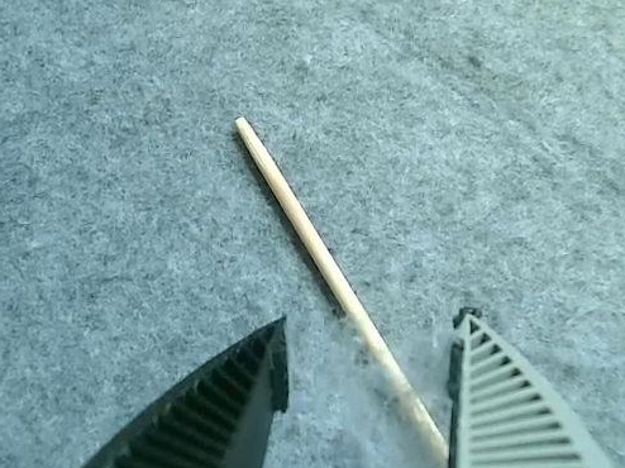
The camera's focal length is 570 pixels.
**Question:** Let me know the depth of the lone chopstick at <320, 257>. Give it in centimetres. Number only.
**Answer:** 18.3

**Question:** How far from the camera would you say the surface at <184, 324> is (centimetres)? Number only.
**Answer:** 18.0

**Question:** Depth to the surface at <563, 205>, please. Give it in centimetres. Number only.
**Answer:** 19.2

**Question:** Less than 30 cm between the lens and the grey carpet at <55, 139>? (Y/N)
**Answer:** Y

**Question:** Give the depth of the surface at <502, 158> relative to the camera. Give it in centimetres. Number only.
**Answer:** 19.8

**Question:** From where this photo was taken, how far away is the surface at <550, 223> (centimetres)? Number only.
**Answer:** 19.0

